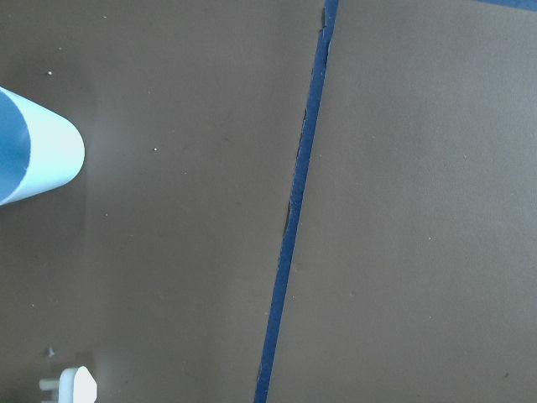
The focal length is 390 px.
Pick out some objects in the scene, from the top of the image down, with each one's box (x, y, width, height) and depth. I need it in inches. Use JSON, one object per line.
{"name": "light blue plastic cup", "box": [0, 87, 85, 119], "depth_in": 9.2}
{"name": "white plug", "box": [39, 366, 58, 37], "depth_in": 11.6}

